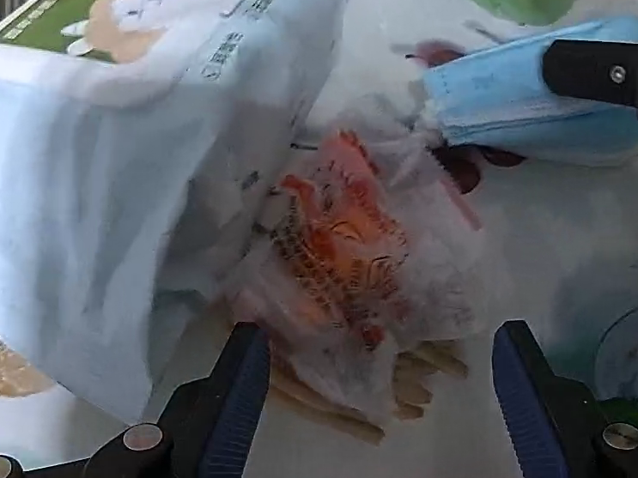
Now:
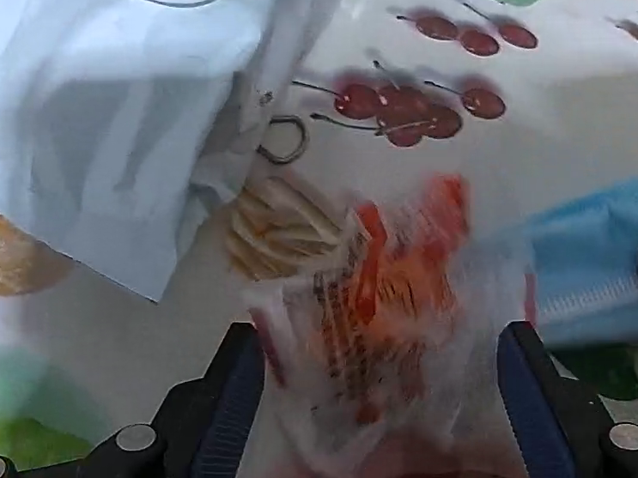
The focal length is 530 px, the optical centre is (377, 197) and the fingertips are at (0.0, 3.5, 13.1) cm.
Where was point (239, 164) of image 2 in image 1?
[226, 254]
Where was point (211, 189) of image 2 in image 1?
[193, 291]
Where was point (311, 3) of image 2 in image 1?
[290, 67]
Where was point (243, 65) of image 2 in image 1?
[199, 169]
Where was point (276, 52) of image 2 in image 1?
[253, 132]
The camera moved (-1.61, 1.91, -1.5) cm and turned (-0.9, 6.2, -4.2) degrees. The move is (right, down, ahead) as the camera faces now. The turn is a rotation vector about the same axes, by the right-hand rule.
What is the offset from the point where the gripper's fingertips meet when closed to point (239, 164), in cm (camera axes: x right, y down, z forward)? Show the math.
Match in image 1: (226, 254)
Lens distortion: small
Without the rotation = (226, 254) rotated by (0.9, -6.2, 4.2) degrees = (158, 234)
Shift in x = 158 - 239 = -81 px
Pixels from centre = 158 - 377 = -219 px
Depth = (focal length * move right - pixels from centre * move ahead) / shift = (530 * (-1.61) - (-219) * (-1.5)) / (-81) = (-853.3 - 328.5) / (-81) = -1181.8 / (-81) = 14.6 cm
Right of the camera = (x - centre x) * depth / focal length = (239 - 377) * 14.6 / 530 = -3.8 cm
Down from the camera = (y - centre y) * depth / focal length = (164 - 197) * 14.6 / 530 = -0.9 cm
Offset = (right, down, depth) - fingertips = (-3.8, -0.9, 14.6) - (0.0, 3.5, 13.1) = (-3.8, -4.4, 1.5) cm
Between the fingers? no
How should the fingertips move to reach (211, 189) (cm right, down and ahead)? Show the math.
Match in image 1: (193, 291)
Lens distortion: small
Without the rotation = (193, 291) rotated by (0.9, -6.2, 4.2) degrees = (120, 270)
Shift in x = 120 - 211 = -91 px
Pixels from centre = 120 - 377 = -257 px
Depth = (focal length * move right - pixels from centre * move ahead) / shift = (530 * (-1.61) - (-257) * (-1.5)) / (-91) = (-853.3 - 385.5) / (-91) = -1238.8 / (-91) = 13.6 cm
Right of the camera = (x - centre x) * depth / focal length = (211 - 377) * 13.6 / 530 = -4.3 cm
Down from the camera = (y - centre y) * depth / focal length = (189 - 197) * 13.6 / 530 = -0.2 cm
Offset = (right, down, depth) - fingertips = (-4.3, -0.2, 13.6) - (0.0, 3.5, 13.1) = (-4.3, -3.7, 0.5) cm
Between the fingers? no
